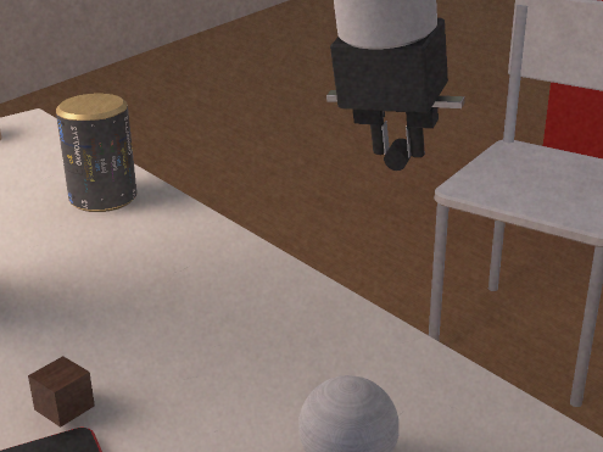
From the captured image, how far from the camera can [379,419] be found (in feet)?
1.88

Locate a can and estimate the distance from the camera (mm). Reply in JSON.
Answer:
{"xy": [96, 151], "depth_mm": 930}

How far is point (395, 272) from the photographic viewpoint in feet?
8.94

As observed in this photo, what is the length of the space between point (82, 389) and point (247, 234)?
30.0 cm

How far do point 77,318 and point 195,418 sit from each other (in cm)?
17.9

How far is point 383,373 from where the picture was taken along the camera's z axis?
707 mm

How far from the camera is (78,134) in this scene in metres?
0.92

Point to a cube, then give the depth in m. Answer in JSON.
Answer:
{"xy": [61, 391], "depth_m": 0.643}

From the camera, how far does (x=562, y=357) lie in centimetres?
233.0

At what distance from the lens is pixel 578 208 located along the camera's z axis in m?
2.06

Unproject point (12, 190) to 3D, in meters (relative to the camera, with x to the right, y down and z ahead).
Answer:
(-0.325, -0.040, 1.017)

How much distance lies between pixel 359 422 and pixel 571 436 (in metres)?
0.17

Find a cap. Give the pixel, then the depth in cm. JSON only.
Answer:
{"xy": [397, 155], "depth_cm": 72.7}

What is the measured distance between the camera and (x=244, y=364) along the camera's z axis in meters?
0.72

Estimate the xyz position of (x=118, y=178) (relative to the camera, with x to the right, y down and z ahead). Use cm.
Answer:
(-19.3, -5.0, 95.4)

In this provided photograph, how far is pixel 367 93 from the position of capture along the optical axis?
0.69 meters

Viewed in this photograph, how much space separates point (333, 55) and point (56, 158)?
0.53 m
